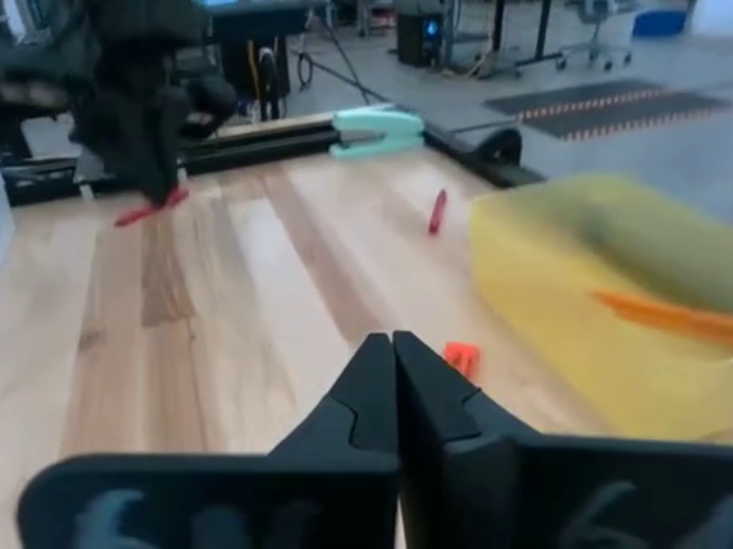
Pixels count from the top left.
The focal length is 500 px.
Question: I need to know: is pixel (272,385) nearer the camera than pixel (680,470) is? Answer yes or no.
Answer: no

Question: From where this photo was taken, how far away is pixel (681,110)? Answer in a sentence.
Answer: Pixel (681,110) sits about 3.4 m away.

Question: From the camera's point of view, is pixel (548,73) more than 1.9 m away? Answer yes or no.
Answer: yes

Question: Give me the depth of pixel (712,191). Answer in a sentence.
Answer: That's 2.4 m.

